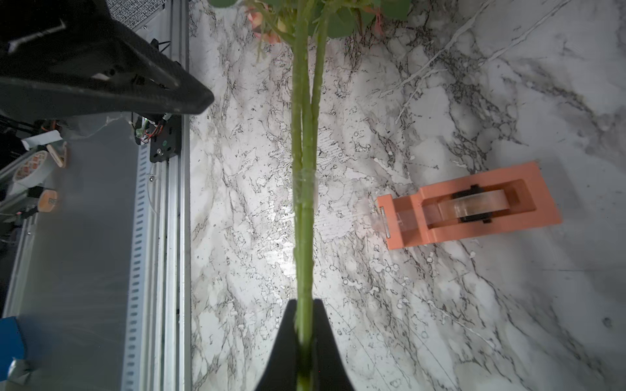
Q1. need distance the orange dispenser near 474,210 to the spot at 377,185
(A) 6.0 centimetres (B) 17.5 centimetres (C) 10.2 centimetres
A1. (C)

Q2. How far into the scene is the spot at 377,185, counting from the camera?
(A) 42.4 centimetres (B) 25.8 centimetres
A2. (B)

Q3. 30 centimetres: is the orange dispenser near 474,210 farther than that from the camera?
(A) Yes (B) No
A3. (B)

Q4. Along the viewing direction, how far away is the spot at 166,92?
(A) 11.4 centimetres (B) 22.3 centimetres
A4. (A)

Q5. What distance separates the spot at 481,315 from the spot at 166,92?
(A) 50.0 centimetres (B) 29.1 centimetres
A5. (B)

